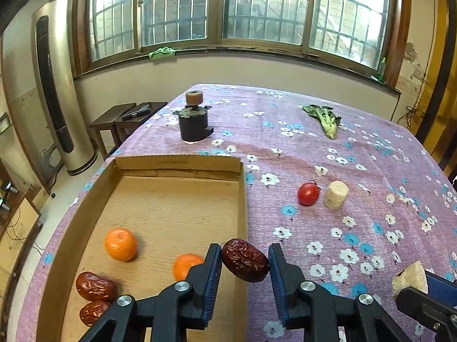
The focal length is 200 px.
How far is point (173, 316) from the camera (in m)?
0.060
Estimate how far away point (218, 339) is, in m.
0.143
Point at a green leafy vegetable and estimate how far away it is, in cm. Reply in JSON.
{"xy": [324, 119], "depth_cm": 44.8}
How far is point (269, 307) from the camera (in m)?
0.169
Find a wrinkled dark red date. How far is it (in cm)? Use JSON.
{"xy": [245, 260], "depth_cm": 10.8}
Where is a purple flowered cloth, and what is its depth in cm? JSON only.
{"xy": [381, 169], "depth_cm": 35.2}
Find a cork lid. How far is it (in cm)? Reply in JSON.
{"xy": [194, 98], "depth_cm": 31.8}
